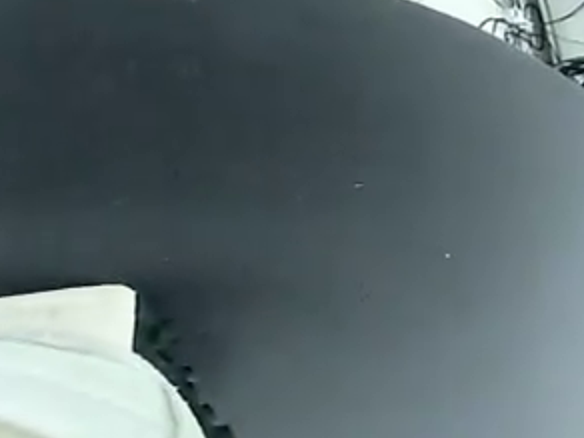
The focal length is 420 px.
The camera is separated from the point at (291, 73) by 0.162m.
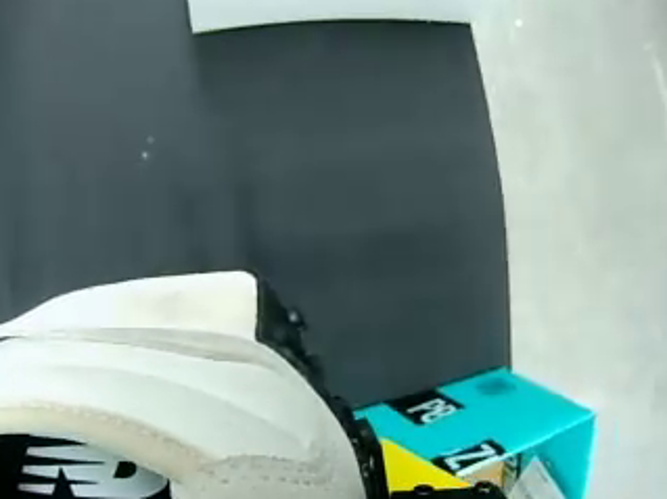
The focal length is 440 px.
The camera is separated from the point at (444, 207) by 0.452m.
